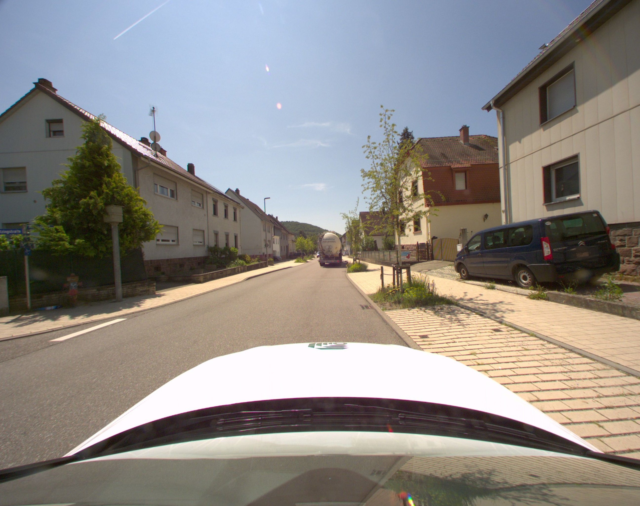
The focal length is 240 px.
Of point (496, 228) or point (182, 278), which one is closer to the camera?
point (496, 228)

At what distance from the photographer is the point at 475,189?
17826mm

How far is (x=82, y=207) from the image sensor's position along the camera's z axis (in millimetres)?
7741

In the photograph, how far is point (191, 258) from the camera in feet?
60.5

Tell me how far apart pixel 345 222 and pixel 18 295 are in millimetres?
17210

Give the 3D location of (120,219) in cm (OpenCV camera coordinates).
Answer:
(-699, -110, 820)

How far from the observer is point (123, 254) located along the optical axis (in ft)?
29.0

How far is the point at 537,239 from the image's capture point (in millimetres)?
6104

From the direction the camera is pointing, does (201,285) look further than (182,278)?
No

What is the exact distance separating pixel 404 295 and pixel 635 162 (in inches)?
262

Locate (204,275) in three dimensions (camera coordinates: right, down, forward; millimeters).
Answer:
(-6960, 1346, 13935)

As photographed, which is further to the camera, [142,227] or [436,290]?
[142,227]

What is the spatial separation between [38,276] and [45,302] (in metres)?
0.78

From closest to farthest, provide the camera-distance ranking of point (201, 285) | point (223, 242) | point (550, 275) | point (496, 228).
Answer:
point (550, 275), point (496, 228), point (201, 285), point (223, 242)

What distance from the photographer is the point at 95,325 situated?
573 centimetres

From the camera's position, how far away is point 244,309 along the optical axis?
682cm

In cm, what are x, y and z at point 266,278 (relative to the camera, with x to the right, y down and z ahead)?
(-403, 180, 1651)

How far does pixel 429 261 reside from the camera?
1722cm

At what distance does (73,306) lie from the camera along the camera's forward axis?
7338 millimetres

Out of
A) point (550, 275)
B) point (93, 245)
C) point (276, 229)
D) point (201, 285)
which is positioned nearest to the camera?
point (550, 275)

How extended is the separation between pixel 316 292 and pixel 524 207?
8.86 meters

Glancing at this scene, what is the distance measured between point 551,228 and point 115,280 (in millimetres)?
13042

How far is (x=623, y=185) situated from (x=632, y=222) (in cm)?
99
